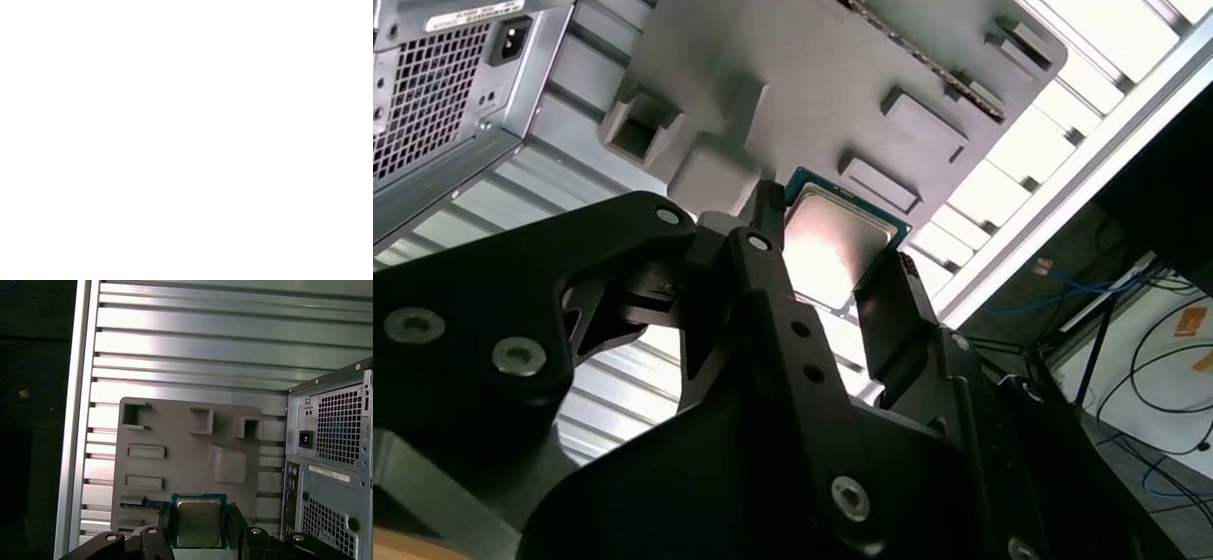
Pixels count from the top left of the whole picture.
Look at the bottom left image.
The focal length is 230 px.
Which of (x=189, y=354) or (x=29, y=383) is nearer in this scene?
(x=189, y=354)

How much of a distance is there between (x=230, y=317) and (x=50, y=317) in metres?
1.25

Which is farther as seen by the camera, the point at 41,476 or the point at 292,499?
the point at 41,476

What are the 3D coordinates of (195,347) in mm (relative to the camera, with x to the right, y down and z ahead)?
(14, -119, 363)

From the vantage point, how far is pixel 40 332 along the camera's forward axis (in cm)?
122.8

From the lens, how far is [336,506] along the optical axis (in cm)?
22.6

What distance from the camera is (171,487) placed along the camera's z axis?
13.76 inches

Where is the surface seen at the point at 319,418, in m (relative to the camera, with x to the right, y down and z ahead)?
(0.168, -0.006, 0.290)

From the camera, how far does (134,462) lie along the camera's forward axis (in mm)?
349

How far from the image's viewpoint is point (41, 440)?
3.985 ft

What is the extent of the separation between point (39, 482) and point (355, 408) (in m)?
1.40

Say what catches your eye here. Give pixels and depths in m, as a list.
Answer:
- grey parts holder [187, 449]: 0.351 m
- cpu [198, 521]: 0.150 m

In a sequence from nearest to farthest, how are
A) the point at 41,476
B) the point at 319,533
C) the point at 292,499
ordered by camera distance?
1. the point at 319,533
2. the point at 292,499
3. the point at 41,476

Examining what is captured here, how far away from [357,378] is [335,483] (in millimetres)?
104

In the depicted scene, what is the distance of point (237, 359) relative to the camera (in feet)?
1.19

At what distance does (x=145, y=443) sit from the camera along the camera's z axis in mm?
351

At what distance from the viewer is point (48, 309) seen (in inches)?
48.46

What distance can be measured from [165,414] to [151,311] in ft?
0.54
